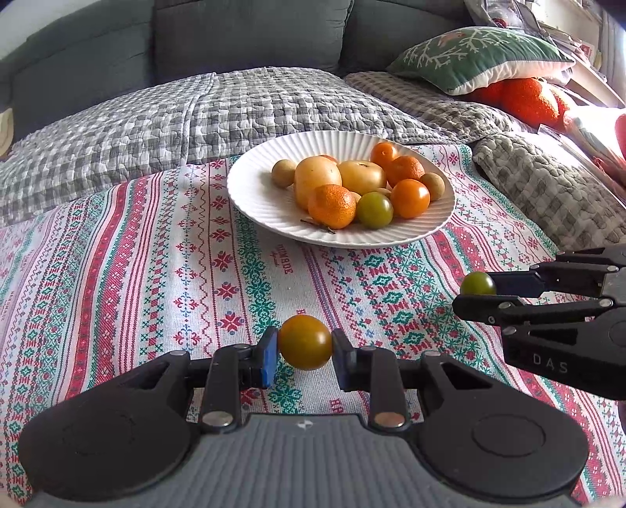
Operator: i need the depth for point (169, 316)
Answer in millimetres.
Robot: 185
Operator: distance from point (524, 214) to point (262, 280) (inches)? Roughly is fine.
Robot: 14
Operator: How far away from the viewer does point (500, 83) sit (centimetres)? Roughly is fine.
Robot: 42
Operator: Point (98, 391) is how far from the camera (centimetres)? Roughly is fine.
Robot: 6
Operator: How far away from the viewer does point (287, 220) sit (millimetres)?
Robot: 230
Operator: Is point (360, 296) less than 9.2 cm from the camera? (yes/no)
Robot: no
